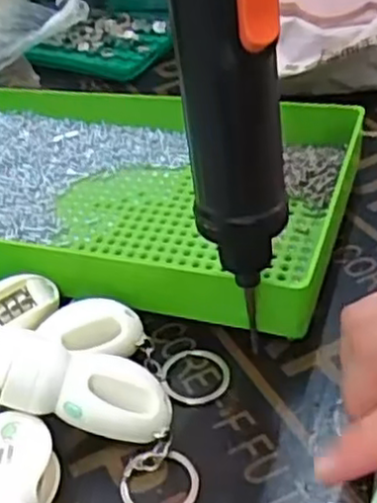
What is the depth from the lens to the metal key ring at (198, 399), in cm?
31.8
